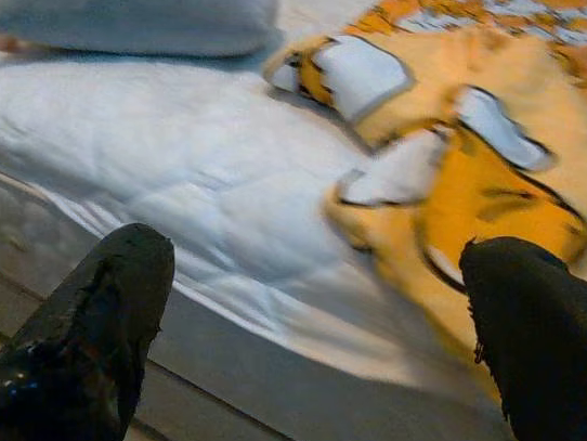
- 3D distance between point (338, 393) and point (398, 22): 71.3 centimeters
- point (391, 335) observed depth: 34.9 centimeters
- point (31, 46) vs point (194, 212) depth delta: 22.1 centimeters
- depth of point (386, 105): 43.3 centimeters
